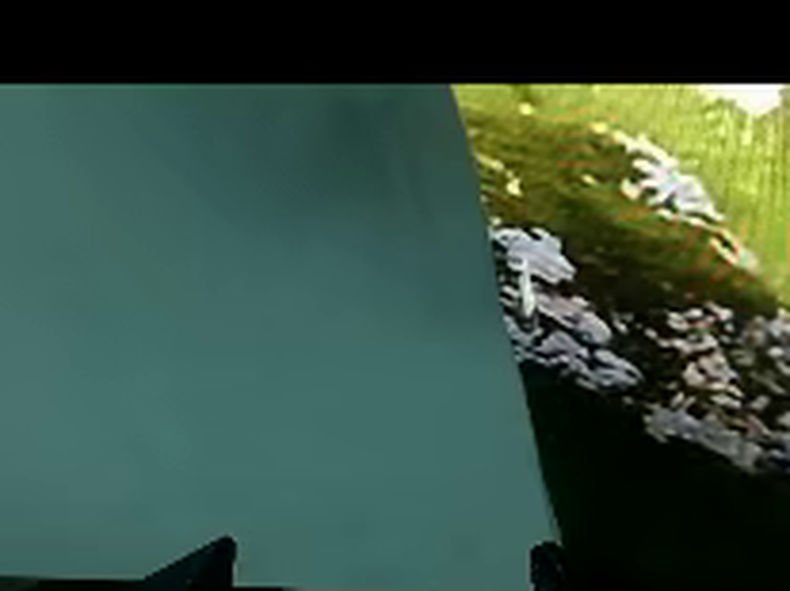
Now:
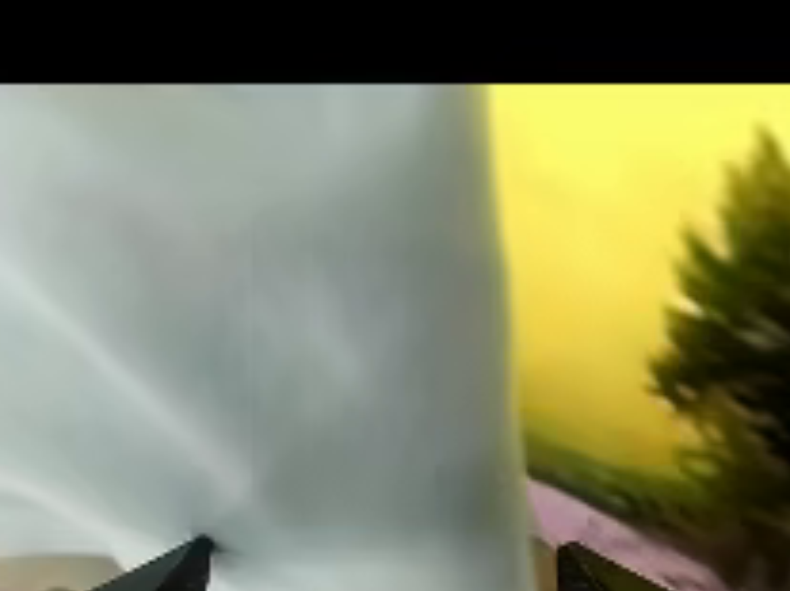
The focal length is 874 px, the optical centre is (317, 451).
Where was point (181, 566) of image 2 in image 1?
on the gripper
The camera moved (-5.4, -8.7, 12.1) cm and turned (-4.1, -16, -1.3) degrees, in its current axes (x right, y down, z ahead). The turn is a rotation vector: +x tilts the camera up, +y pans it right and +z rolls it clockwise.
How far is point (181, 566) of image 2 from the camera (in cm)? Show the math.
In image 1: it moves with the camera, so can't triangulate
Depth by eye ~ 16.8 cm
